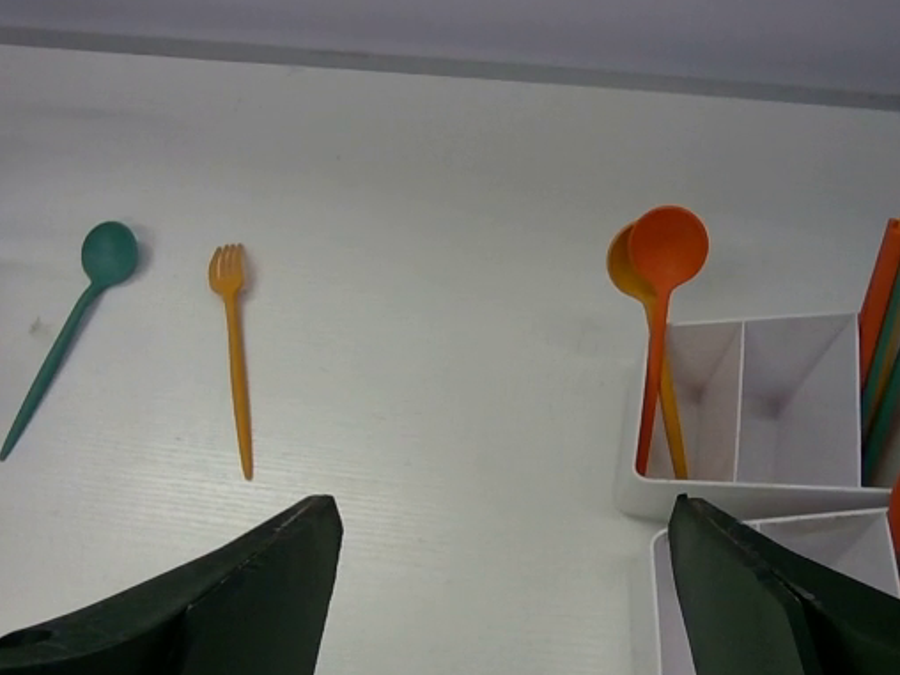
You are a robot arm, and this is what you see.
Q1. From the point of view of a person staring straight into this camera, is the teal spoon seen at column 110, row 256 toward their left or right?
A1. right

Q2. Camera's-eye view: which sideways move, right or left, would risk hitting the teal spoon seen at column 110, row 256?
A2. left

Q3. Which side border of the image, right or left, has less space between it and the organizer seen at column 768, row 388?
A3. right

